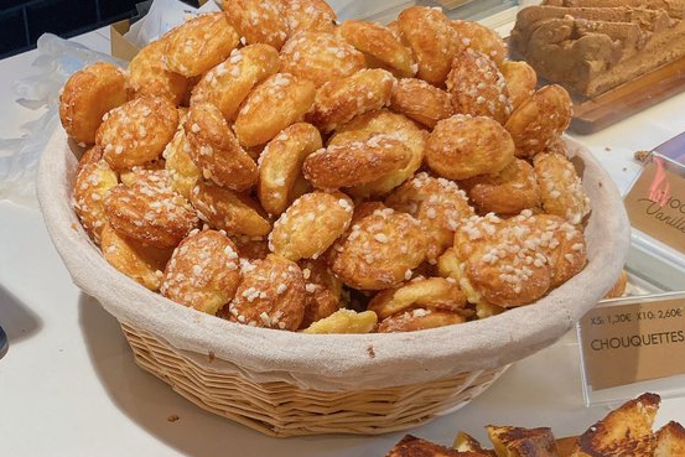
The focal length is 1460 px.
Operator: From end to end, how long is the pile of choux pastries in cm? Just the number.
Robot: 36.6
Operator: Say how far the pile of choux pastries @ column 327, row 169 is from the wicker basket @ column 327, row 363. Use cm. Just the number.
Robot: 13.8
